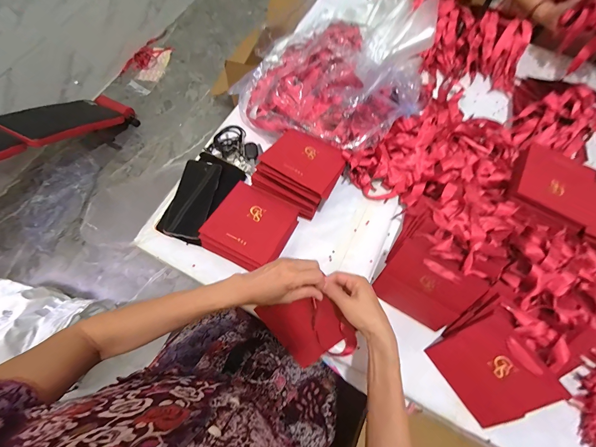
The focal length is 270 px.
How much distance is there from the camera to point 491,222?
0.467 m

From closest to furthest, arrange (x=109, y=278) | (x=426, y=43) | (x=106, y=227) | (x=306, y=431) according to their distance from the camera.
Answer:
1. (x=306, y=431)
2. (x=426, y=43)
3. (x=106, y=227)
4. (x=109, y=278)

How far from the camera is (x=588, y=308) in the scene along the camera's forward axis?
428 mm

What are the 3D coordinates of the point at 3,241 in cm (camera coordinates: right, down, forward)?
(-153.0, 9.4, 139.3)

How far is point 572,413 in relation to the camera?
0.437 m

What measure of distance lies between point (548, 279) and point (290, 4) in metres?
1.748

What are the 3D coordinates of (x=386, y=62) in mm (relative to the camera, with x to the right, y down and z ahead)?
(189, -346, 574)

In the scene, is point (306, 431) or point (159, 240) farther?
point (159, 240)

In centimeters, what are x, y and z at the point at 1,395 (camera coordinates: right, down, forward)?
(-25.3, 14.6, 22.8)

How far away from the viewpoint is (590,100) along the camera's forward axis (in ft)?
1.881

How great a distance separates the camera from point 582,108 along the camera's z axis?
567 mm

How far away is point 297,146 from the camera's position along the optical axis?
547 mm

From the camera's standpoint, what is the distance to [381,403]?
356 mm

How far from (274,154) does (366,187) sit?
0.696 ft

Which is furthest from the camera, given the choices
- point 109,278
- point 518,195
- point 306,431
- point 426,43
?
point 109,278

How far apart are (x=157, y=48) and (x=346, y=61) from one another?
5.719 ft

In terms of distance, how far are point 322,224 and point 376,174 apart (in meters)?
0.155

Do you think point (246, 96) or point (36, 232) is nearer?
point (246, 96)

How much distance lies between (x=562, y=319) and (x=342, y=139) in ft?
1.527

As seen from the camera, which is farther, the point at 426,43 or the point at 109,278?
the point at 109,278

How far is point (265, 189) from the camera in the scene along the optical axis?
53.4cm

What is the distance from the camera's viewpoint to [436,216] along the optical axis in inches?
17.89

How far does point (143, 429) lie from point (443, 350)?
1.494 ft
